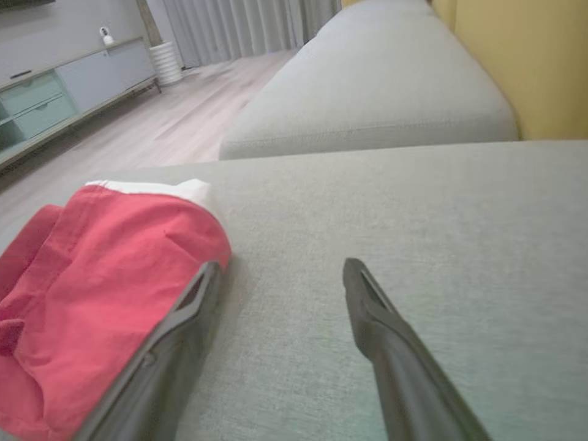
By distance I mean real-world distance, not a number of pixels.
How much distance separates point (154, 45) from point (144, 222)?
3645mm

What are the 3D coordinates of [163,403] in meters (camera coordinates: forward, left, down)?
(0.060, 0.028, 0.039)

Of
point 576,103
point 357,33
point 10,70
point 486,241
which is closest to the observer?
point 486,241

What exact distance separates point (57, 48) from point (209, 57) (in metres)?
1.76

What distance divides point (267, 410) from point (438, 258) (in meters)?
0.15

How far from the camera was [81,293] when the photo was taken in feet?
0.62

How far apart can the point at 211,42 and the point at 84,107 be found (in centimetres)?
200.9

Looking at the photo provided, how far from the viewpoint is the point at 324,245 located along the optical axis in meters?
0.24

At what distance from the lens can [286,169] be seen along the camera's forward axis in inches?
14.80

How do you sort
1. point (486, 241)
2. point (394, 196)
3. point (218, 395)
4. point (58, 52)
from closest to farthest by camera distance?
point (218, 395) → point (486, 241) → point (394, 196) → point (58, 52)

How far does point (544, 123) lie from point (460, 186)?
1.062 feet

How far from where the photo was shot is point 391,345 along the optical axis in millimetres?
72

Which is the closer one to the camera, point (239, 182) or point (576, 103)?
point (239, 182)

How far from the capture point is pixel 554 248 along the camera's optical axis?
0.659 feet

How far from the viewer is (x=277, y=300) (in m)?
0.21

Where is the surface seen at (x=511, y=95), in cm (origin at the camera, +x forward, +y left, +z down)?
(56.8, -39.0, -22.4)

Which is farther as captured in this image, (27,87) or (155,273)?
(27,87)

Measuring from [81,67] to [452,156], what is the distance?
2686 mm

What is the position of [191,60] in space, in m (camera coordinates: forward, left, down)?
(3.818, 1.276, -1.978)

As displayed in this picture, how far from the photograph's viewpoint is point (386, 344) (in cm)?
7.3

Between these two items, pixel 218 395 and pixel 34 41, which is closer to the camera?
pixel 218 395

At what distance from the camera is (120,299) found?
7.14 inches

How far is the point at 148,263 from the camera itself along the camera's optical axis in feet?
0.61
